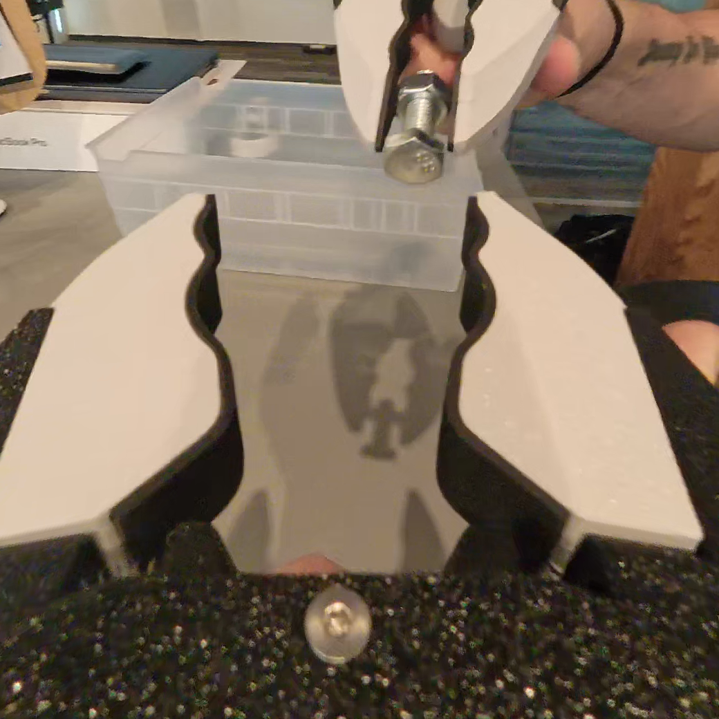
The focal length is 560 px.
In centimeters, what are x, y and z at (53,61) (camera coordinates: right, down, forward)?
(-34.5, -33.5, 55.7)

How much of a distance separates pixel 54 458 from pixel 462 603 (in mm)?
49

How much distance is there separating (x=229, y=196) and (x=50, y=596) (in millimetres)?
359

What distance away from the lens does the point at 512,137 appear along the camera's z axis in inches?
117.91

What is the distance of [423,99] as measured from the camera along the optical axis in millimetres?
152

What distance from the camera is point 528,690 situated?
52mm

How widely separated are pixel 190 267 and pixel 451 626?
69 millimetres

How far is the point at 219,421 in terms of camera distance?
74mm

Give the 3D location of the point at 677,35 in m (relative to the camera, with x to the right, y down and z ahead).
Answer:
(0.191, -0.195, 0.303)

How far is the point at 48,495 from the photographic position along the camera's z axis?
0.067 meters

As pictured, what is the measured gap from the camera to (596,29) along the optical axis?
9.64 inches

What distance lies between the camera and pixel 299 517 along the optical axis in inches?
11.23

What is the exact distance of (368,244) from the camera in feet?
1.312

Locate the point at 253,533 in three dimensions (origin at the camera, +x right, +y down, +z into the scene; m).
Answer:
(-0.049, 0.074, 0.278)

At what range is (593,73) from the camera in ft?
0.924
